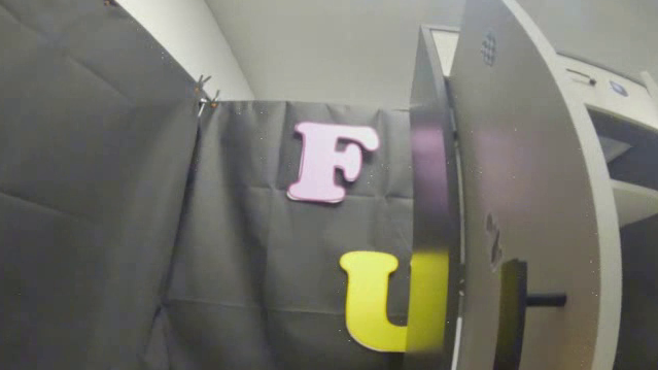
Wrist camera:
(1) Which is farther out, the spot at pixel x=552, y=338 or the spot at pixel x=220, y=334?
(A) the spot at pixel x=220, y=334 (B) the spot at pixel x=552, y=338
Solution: (A)
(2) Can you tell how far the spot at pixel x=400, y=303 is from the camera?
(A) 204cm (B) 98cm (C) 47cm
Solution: (B)
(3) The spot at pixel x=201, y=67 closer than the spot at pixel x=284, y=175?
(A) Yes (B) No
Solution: (B)
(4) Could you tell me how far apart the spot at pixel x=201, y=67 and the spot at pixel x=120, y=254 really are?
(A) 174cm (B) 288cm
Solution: (A)
